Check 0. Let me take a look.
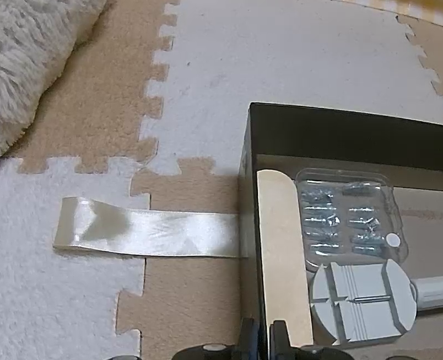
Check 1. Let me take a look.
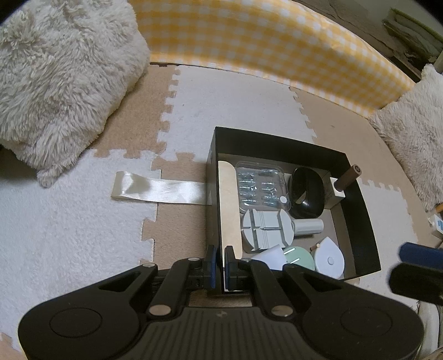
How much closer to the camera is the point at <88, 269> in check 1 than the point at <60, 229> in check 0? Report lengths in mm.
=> 58
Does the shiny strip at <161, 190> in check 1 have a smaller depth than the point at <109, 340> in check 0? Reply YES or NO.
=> NO
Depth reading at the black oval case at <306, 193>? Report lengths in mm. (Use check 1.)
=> 256
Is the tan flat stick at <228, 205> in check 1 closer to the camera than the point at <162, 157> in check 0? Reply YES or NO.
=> YES
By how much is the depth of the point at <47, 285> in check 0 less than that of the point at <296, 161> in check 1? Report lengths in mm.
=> 51
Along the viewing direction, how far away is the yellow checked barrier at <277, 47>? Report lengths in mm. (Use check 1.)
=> 357
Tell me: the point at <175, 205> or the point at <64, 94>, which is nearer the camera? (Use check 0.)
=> point at <175, 205>
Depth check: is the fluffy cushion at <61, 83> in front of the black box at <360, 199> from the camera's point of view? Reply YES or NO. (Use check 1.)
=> YES
